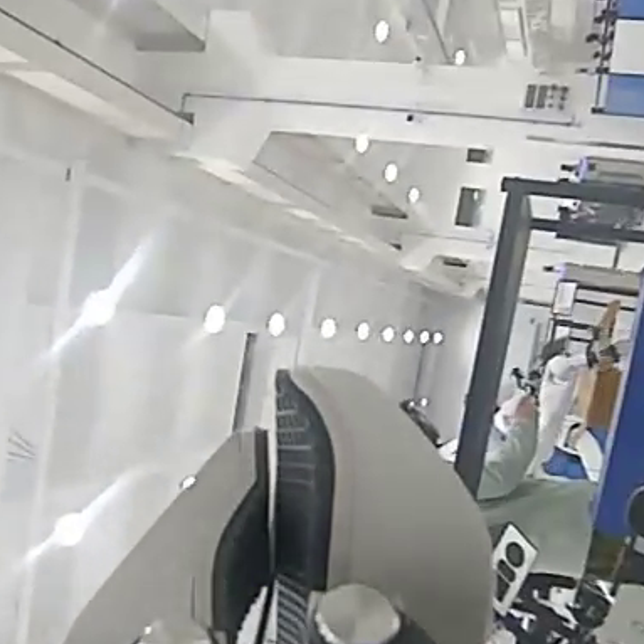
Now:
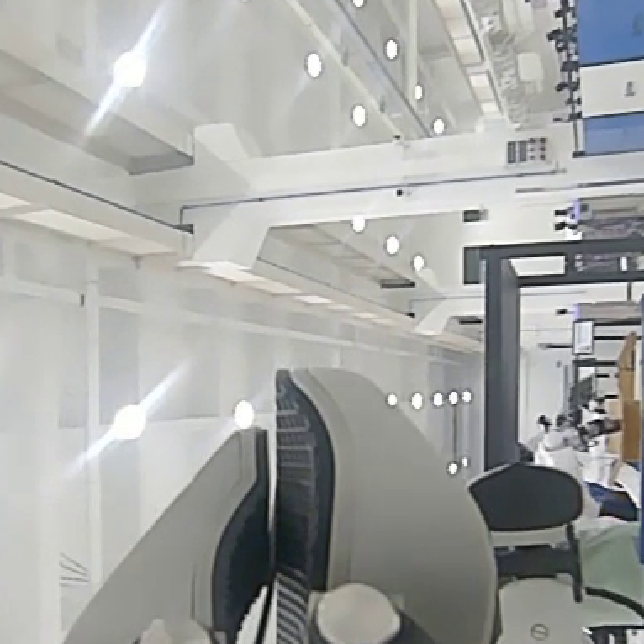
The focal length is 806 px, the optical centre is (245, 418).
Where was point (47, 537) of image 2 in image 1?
[2, 414]
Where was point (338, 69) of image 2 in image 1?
out of view
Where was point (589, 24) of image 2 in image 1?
out of view
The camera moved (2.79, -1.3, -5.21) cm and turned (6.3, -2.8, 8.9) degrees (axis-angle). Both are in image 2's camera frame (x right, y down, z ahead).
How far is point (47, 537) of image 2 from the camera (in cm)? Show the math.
Same point in image 1: (2, 414)
Lens distortion: small
Without the rotation = (2, 414) rotated by (-6.3, 2.8, -8.9) degrees = (52, 537)
Shift in x = 52 − 47 = 5 px, too small to triangulate
Estimated depth ≈ 457.6 cm
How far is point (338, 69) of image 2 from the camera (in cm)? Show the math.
Same point in image 1: out of view, so can't triangulate
Estimated depth ≈ 666.3 cm
